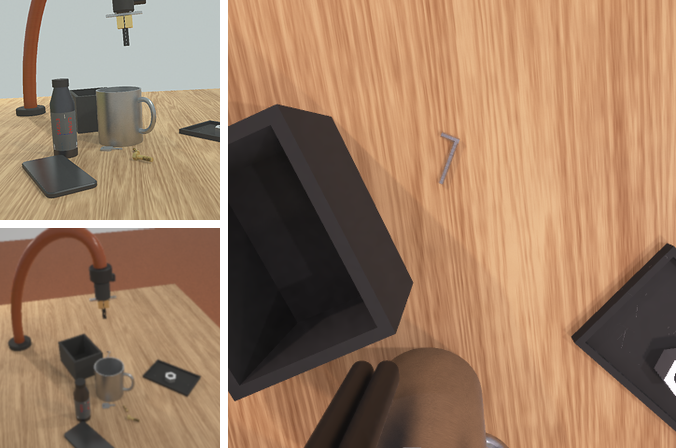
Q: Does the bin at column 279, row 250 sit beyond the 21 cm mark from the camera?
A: Yep.
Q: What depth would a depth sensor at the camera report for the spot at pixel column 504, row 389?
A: 32.6 cm.
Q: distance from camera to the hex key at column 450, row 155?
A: 28.5 cm.
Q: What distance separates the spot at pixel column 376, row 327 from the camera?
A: 22.5 cm.
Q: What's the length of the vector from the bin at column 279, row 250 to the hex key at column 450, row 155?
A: 15.0 cm.
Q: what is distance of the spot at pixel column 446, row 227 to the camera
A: 29.9 cm.
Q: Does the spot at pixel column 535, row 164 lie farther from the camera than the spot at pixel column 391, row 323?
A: Yep.
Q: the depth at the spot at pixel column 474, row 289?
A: 30.9 cm.
